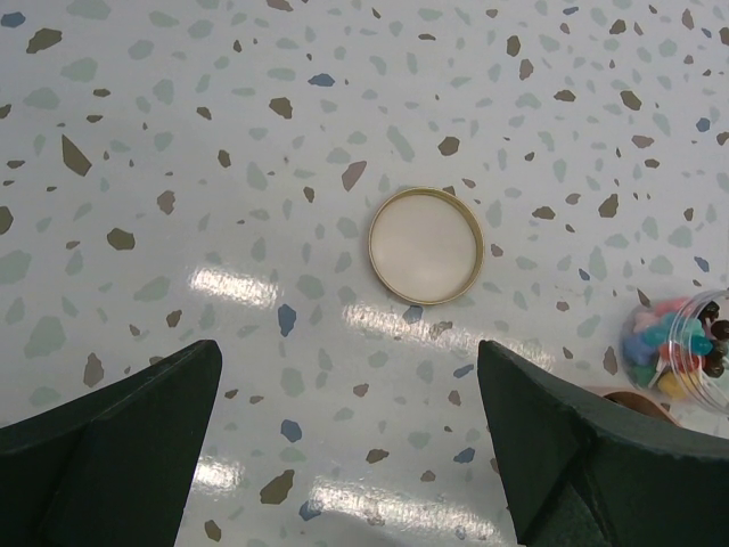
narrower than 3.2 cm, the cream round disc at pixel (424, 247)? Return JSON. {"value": false}
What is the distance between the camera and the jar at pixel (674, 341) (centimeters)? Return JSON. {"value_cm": 29.7}
